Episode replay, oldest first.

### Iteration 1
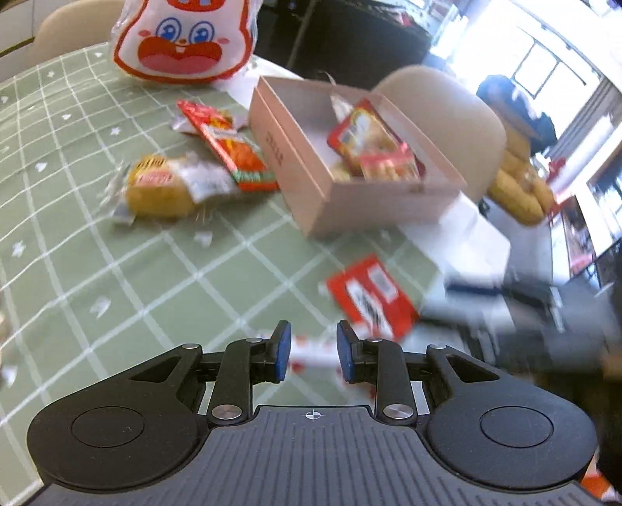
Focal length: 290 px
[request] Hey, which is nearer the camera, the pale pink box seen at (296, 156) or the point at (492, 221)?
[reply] The pale pink box seen at (296, 156).
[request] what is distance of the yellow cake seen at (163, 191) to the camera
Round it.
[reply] 20 centimetres.

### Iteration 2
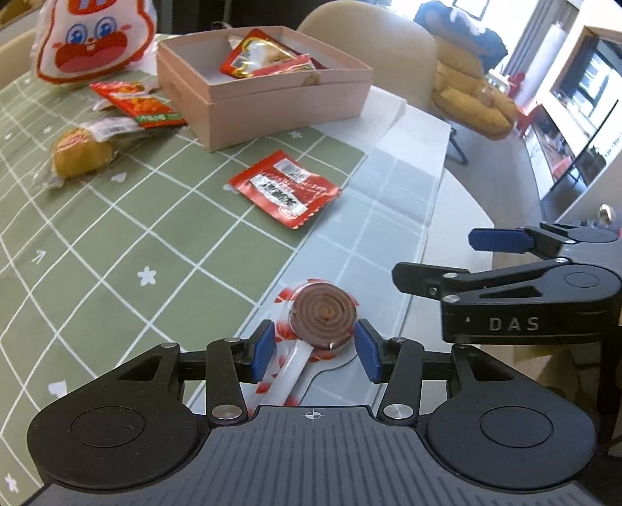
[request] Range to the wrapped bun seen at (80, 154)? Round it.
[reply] 18 centimetres.

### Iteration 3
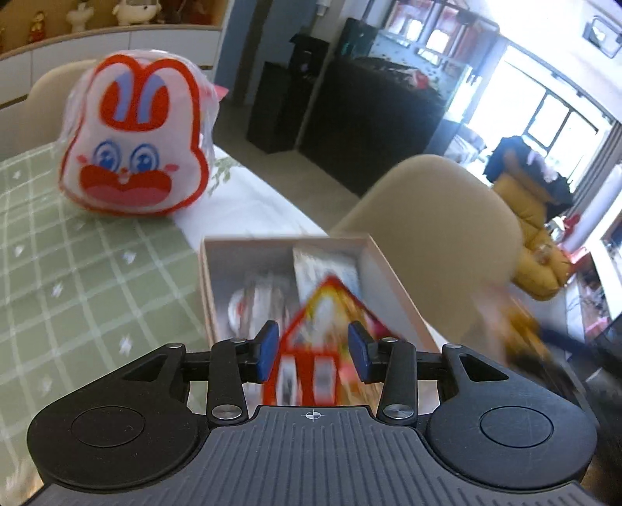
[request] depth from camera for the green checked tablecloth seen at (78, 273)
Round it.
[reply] 25 centimetres.
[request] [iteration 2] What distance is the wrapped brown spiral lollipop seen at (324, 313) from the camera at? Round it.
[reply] 16 centimetres.
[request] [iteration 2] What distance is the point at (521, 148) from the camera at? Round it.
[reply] 247 centimetres.
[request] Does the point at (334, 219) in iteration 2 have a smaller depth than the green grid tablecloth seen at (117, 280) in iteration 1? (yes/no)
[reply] No.
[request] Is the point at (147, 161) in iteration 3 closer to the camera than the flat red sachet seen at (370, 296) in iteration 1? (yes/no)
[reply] No.
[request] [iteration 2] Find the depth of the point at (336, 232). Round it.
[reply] 22 centimetres.
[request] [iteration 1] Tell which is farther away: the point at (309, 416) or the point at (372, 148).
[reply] The point at (372, 148).
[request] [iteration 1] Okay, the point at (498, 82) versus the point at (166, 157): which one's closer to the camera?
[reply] The point at (166, 157).
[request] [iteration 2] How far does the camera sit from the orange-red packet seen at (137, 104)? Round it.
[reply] 23 centimetres.
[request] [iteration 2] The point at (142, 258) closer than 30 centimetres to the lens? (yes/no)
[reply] Yes.
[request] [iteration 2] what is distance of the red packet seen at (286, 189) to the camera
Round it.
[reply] 23 centimetres.
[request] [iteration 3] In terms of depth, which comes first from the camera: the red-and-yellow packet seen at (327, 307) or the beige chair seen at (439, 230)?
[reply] The red-and-yellow packet.
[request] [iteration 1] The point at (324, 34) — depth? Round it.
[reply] 172 centimetres.
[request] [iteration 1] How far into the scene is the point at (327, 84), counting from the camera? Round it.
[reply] 33 centimetres.
